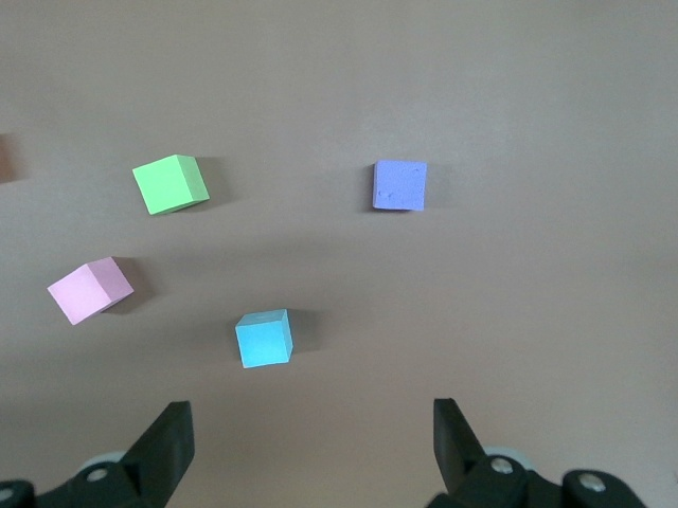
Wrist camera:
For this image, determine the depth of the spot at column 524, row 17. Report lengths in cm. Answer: That's 52.7 cm.
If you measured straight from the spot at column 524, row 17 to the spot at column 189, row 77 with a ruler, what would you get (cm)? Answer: ~44.7 cm
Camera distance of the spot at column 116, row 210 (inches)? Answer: Looks like 22.4 in.
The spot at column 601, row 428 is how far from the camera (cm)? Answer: Looks like 61.1 cm.
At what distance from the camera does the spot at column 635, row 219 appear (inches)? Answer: I'd estimate 22.2 in.
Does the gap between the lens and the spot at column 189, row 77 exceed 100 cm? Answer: Nope
